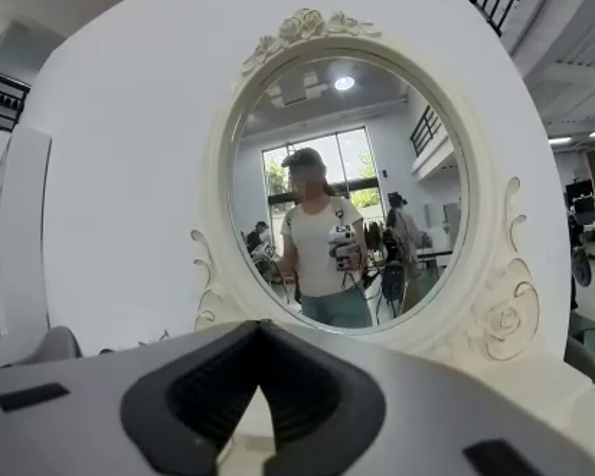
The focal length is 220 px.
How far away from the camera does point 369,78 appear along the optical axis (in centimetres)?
37.2

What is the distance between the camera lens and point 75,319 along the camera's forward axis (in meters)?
0.62

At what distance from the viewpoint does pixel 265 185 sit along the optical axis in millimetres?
422

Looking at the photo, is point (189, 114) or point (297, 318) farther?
point (189, 114)

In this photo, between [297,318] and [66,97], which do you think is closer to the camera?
[297,318]

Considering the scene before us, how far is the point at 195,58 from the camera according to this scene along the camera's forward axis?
0.48 metres

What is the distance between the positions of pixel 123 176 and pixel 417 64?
82.3 cm

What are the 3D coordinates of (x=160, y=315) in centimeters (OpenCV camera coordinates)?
(-35.4, 21.4, 49.7)

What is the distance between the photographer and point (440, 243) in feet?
1.18

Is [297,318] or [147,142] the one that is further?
[147,142]

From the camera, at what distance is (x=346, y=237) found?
0.40 m

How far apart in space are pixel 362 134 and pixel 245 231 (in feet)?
0.96

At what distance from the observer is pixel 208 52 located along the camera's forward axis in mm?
465

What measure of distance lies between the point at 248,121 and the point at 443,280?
0.48 metres

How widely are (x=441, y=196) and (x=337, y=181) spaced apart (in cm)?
18.8

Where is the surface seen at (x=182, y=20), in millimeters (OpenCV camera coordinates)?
(-387, -791, 499)

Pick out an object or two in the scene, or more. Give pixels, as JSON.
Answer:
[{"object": "mirror", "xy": [349, 194]}]

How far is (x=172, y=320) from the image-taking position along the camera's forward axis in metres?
0.49
